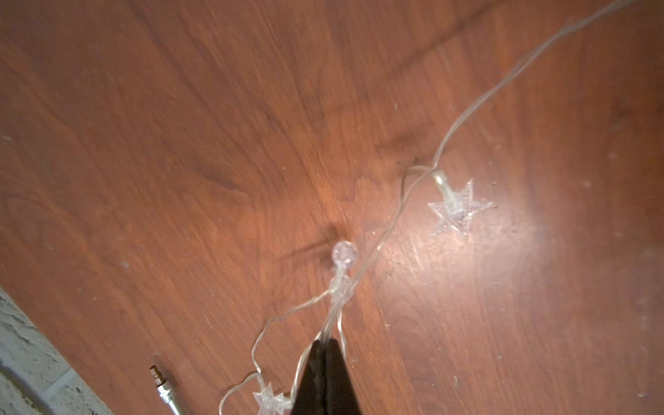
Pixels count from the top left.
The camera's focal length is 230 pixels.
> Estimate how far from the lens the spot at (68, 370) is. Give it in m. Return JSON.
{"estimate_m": 0.271}
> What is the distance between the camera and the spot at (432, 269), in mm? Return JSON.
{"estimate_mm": 163}
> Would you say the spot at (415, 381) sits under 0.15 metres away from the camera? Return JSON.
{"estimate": false}
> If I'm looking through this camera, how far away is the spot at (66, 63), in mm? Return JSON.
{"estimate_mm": 157}
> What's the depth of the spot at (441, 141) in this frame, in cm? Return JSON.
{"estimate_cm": 13.7}
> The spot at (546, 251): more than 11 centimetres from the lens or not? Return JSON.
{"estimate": true}
